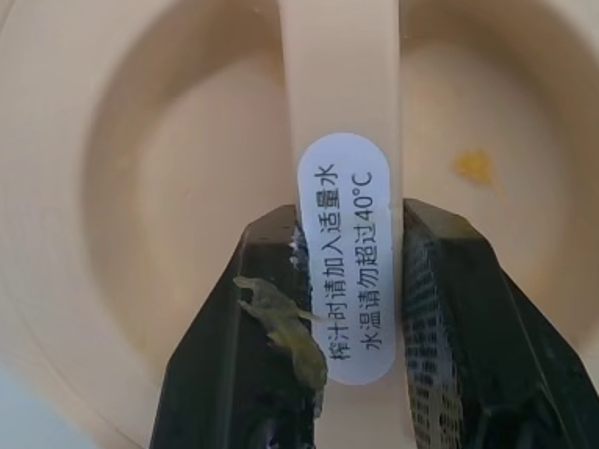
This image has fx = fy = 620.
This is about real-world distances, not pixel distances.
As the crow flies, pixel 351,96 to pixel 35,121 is 50 mm.
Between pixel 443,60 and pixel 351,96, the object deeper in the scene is pixel 443,60.
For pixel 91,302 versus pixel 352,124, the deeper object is pixel 91,302.
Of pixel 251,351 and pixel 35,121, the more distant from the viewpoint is pixel 35,121.
